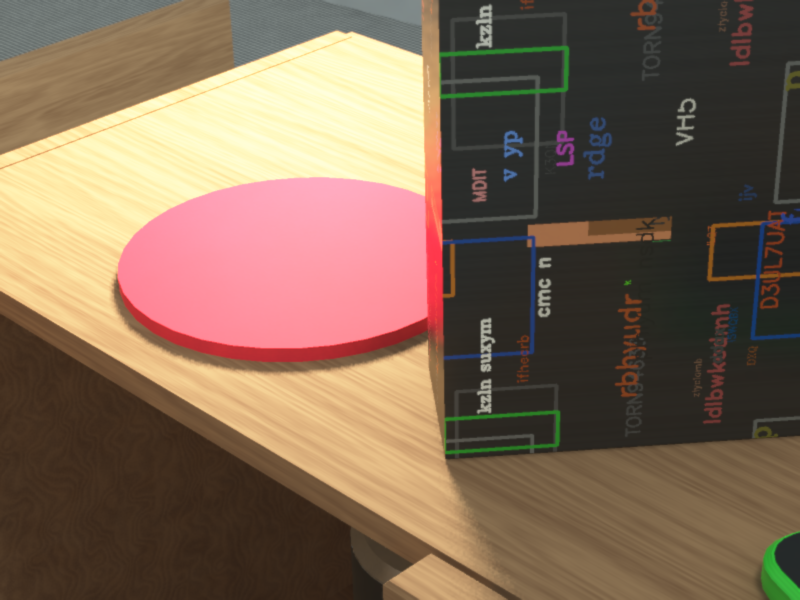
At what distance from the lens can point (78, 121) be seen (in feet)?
3.080

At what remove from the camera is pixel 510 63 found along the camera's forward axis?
34.1 cm

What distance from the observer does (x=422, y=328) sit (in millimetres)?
435

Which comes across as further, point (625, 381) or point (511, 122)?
point (625, 381)

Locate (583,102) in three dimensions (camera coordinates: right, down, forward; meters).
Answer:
(0.037, -0.039, 0.346)

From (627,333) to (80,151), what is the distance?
22.6 centimetres

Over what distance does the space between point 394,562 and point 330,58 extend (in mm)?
173

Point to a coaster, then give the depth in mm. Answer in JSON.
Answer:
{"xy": [283, 270], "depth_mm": 458}

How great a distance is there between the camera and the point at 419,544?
36.3 cm

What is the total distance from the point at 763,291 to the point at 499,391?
0.061m

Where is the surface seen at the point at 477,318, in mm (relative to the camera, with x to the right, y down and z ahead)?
(16, 4, 369)

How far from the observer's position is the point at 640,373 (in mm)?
379

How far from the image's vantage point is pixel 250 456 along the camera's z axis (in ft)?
1.310

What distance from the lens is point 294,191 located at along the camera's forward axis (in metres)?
0.499

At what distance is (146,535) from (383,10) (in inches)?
134.17

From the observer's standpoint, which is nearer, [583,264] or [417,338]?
[583,264]

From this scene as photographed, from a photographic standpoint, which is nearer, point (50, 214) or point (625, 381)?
point (625, 381)

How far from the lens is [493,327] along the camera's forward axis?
0.370m
